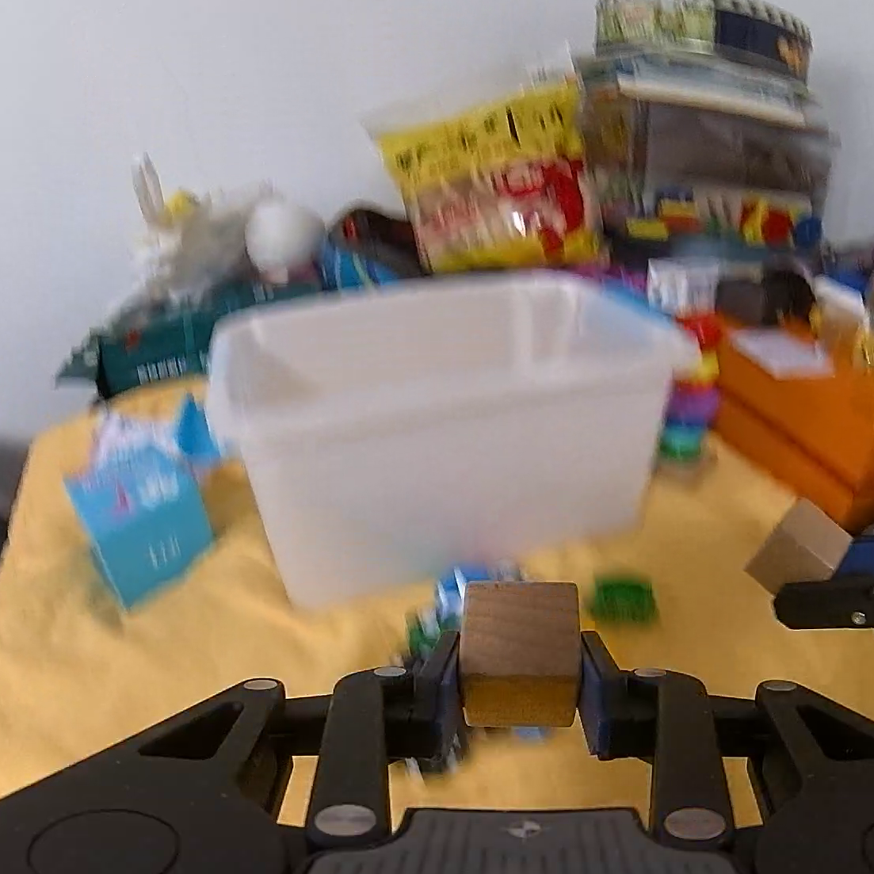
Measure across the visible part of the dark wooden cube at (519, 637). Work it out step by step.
Actual span ≈ 3.7 cm
Opposite edges: (519, 581), (519, 726)
Span in the image = 726 - 581 = 145 px
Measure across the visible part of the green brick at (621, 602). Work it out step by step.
Actual span ≈ 3.0 cm
Opposite edges: (621, 625), (622, 575)
Span in the image = √((622 - 621)² + (625 - 575)²) = 50 px
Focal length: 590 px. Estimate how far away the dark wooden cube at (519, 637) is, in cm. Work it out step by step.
Depth = focal length · actual span / span in the image = 590 · 3.7 / 145 = 15.1 cm
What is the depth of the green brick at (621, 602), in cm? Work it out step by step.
Depth = focal length · actual span / span in the image = 590 · 3.0 / 50 = 35.4 cm
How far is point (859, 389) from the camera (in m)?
0.418
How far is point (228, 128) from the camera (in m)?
0.565
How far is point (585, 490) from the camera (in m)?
0.368
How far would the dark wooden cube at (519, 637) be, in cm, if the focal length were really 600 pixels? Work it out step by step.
Depth = focal length · actual span / span in the image = 600 · 3.7 / 145 = 15.3 cm
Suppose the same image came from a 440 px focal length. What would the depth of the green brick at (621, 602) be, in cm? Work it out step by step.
Depth = focal length · actual span / span in the image = 440 · 3.0 / 50 = 26.4 cm
